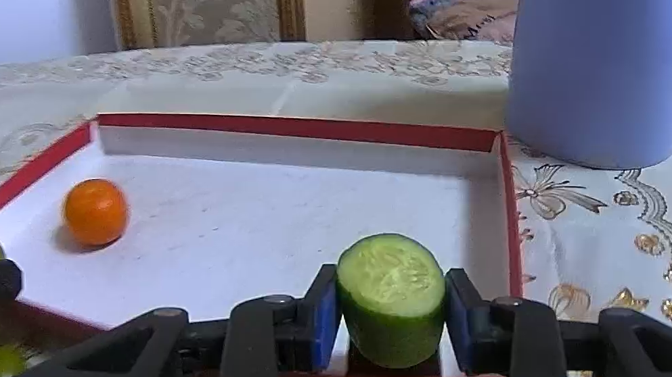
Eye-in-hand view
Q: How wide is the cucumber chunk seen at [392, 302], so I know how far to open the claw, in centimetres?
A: It measures about 2.6 cm.
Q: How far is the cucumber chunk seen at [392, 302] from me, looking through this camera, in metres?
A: 0.123 m, roughly.
